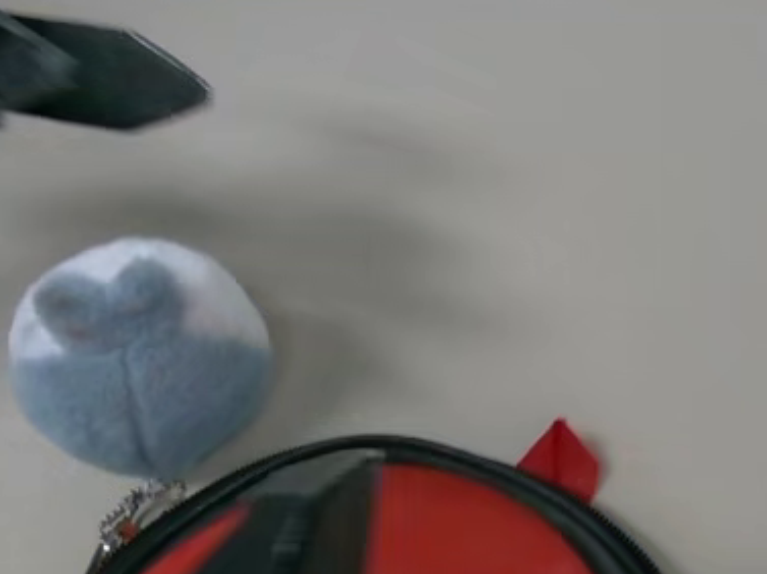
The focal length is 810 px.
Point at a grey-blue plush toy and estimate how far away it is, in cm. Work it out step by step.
Location: (137, 340)
Edges: (42, 432), (233, 280)
Span in the image = sqrt((233 - 42)**2 + (432 - 280)**2) = 244 px
Real span ~ 7.2 cm
Distance = focal length * real span / span in the image = 810 * 7.2 / 244 = 23.9 cm
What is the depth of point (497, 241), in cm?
32.2
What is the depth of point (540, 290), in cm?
30.0
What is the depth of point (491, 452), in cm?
25.4
